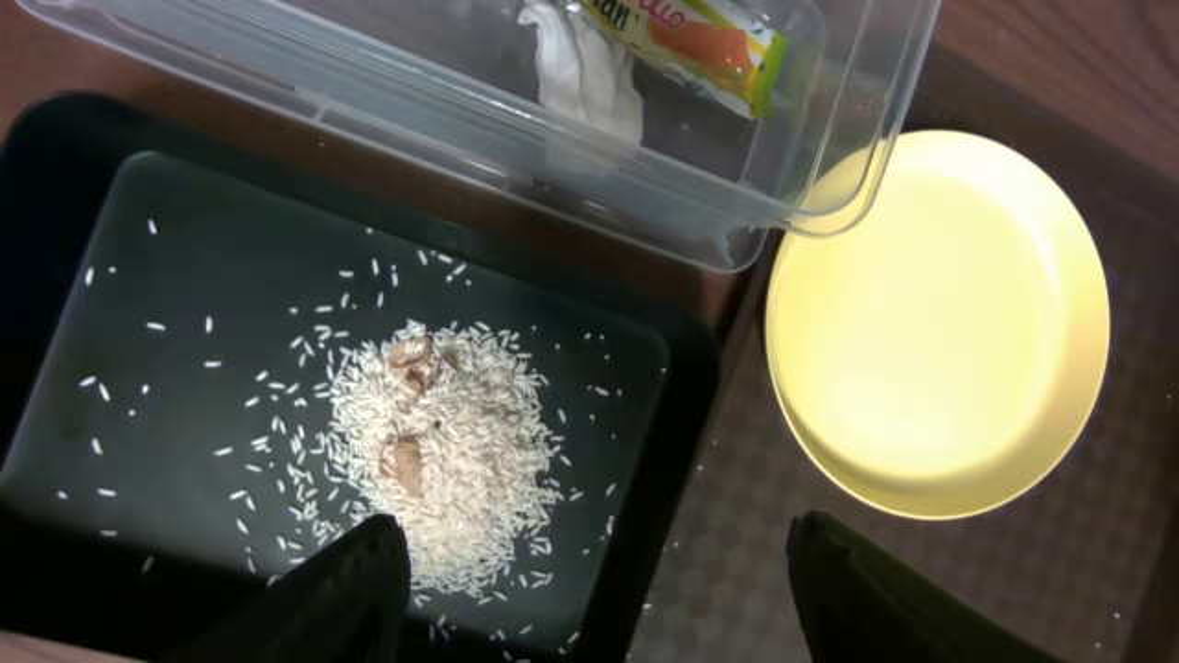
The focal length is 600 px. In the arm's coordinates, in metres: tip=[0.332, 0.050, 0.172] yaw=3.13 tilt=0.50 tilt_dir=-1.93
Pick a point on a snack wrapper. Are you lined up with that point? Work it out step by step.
Snack wrapper: at (693, 37)
Spot straight below the gripper: (517, 411)
Error right in the picture ~ 0.071 m
Error up in the picture ~ 0.164 m
Picture right, in the arm's axes = (cos(yaw), sin(yaw)) = (cos(3.13), sin(3.13)) = (-1.000, 0.012)
Picture up, in the arm's axes = (-sin(yaw), cos(yaw)) = (-0.012, -1.000)
Move = error right * picture right + error up * picture up = 0.071 * (-1.000, 0.012) + 0.164 * (-0.012, -1.000) = (-0.073, -0.163) m
New position = tip + move = (0.332, 0.050) + (-0.073, -0.163) = (0.259, -0.113) m
Distance to move = sqrt((-0.073)**2 + (-0.163)**2) = 0.179 m
Lined up (within 0.02 m)? 0.179 >= 0.02, so no
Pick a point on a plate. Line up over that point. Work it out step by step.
Plate: at (940, 306)
Spot straight below the gripper: (517, 411)
Error right in the picture ~ 0.211 m
Error up in the picture ~ 0.051 m
Picture right, in the arm's axes = (cos(yaw), sin(yaw)) = (cos(3.13), sin(3.13)) = (-1.000, 0.012)
Picture up, in the arm's axes = (-sin(yaw), cos(yaw)) = (-0.012, -1.000)
Move = error right * picture right + error up * picture up = 0.211 * (-1.000, 0.012) + 0.051 * (-0.012, -1.000) = (-0.212, -0.048) m
New position = tip + move = (0.332, 0.050) + (-0.212, -0.048) = (0.120, 0.002) m
Distance to move = sqrt((-0.212)**2 + (-0.048)**2) = 0.217 m
Already lined up (within 0.02 m)? 0.217 >= 0.02, so no
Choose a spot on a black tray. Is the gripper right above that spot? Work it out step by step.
Black tray: at (104, 168)
Spot straight below the gripper: (517, 411)
Error right in the picture ~ -0.168 m
Error up in the picture ~ 0.098 m
Picture right, in the arm's axes = (cos(yaw), sin(yaw)) = (cos(3.13), sin(3.13)) = (-1.000, 0.012)
Picture up, in the arm's axes = (-sin(yaw), cos(yaw)) = (-0.012, -1.000)
Move = error right * picture right + error up * picture up = -0.168 * (-1.000, 0.012) + 0.098 * (-0.012, -1.000) = (0.167, -0.100) m
New position = tip + move = (0.332, 0.050) + (0.167, -0.100) = (0.499, -0.050) m
Distance to move = sqrt(0.167**2 + (-0.100)**2) = 0.195 m
Lined up (within 0.02 m)? 0.195 >= 0.02, so no
